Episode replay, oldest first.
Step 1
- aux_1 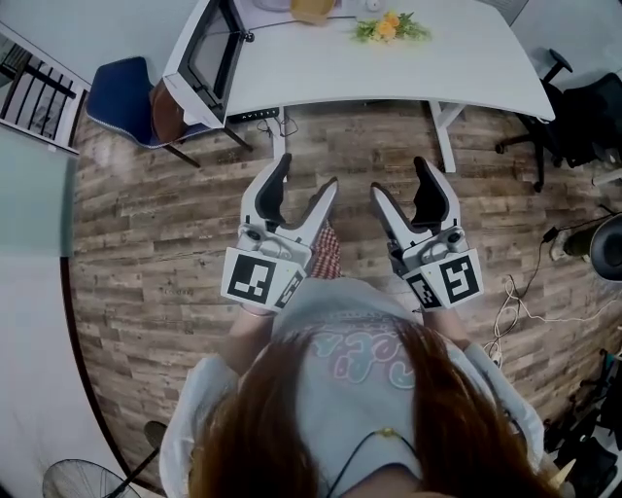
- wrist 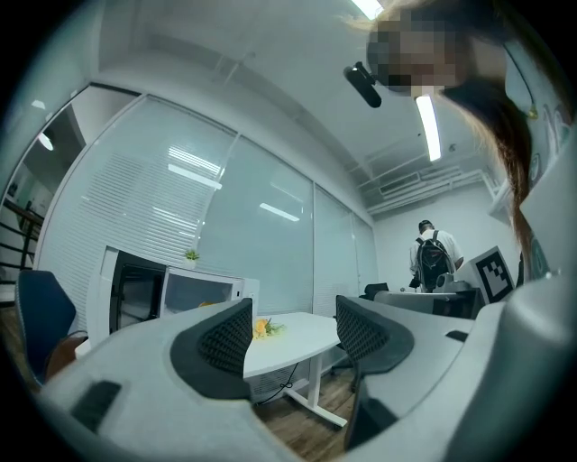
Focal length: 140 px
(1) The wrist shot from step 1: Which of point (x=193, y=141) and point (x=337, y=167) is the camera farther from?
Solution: point (x=337, y=167)
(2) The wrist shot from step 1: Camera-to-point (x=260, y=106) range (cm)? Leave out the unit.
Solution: 145
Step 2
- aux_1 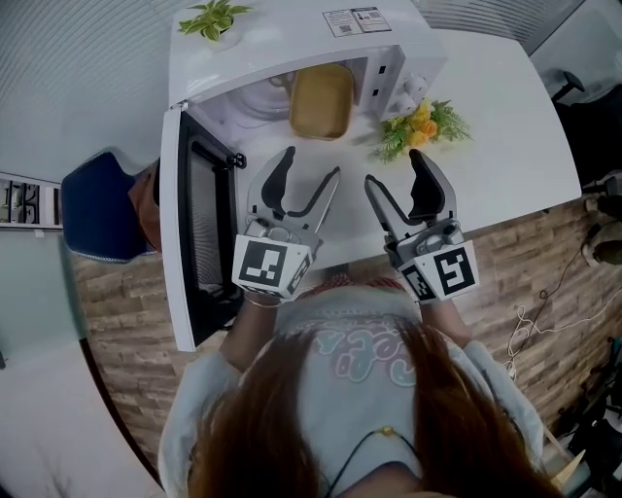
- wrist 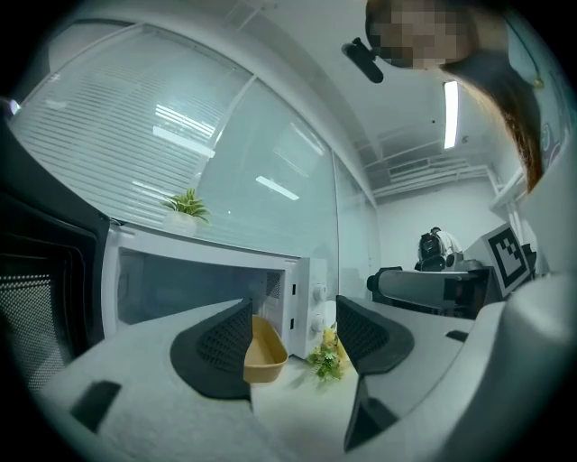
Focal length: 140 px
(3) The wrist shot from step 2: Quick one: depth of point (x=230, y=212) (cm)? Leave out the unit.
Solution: 51
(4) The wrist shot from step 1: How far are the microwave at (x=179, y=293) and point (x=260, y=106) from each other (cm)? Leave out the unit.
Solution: 223
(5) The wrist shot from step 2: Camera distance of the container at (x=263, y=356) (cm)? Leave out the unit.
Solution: 19
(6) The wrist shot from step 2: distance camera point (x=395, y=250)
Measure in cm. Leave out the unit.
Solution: 248
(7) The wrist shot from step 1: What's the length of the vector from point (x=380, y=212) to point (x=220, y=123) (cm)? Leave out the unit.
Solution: 364
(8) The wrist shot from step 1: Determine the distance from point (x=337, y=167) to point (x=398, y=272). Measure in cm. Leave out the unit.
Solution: 251
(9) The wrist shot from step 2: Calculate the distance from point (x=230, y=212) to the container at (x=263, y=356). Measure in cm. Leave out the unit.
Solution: 48
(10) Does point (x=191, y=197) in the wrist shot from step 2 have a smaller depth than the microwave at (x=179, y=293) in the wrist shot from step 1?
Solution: yes
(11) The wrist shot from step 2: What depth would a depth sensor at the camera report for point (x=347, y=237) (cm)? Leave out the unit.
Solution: 130
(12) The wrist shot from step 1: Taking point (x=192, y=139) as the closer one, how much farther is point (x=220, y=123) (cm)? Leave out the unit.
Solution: 17
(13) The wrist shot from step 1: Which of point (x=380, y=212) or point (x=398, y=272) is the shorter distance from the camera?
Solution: point (x=398, y=272)
